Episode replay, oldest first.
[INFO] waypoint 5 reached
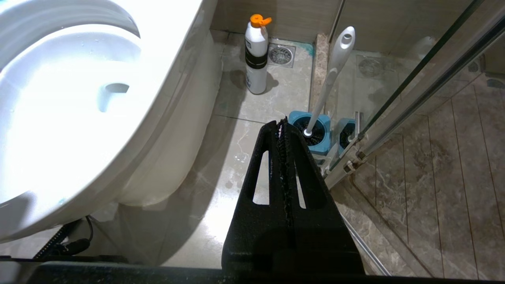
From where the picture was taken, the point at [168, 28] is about 16.0 in away.
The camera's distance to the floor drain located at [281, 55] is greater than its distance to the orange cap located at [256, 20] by 11.7 in.
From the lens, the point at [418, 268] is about 23.7 in away.
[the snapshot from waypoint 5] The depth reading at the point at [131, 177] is 16.9 in.
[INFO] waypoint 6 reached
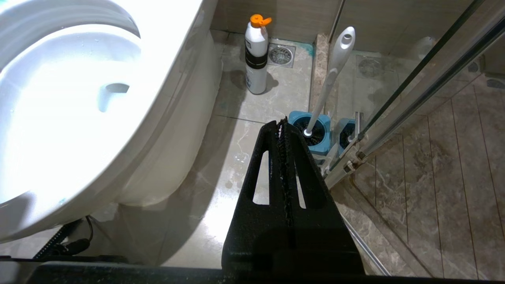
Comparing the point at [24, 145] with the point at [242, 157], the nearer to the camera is the point at [24, 145].
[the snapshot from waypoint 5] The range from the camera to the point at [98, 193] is 14.2 in.
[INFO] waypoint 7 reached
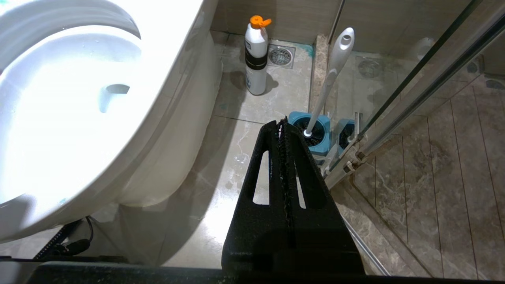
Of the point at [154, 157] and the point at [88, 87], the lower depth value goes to the point at [154, 157].
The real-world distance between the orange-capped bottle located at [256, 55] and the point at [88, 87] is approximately 16.4 in.
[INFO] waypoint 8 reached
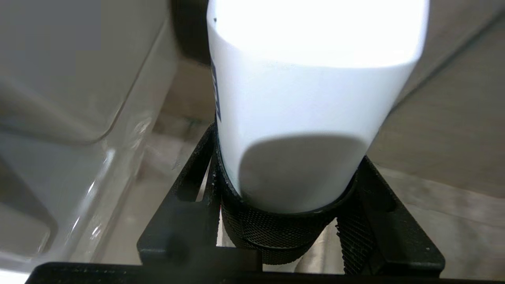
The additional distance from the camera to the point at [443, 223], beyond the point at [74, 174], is 16.8 in.
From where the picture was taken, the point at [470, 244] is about 23.3 in away.
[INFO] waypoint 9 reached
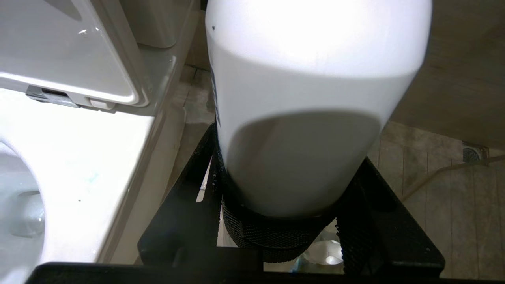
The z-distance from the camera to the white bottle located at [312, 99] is 2.1 in.
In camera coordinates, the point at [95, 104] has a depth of 11.4 in.
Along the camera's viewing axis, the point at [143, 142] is 12.0 in out.
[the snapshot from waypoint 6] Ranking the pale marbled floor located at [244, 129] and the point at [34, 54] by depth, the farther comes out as the pale marbled floor located at [244, 129].
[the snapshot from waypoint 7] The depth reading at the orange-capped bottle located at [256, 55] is 27.6 in.
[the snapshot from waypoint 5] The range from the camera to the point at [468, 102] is 32.0 in.
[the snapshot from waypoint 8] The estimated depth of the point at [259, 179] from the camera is 2.9 in.
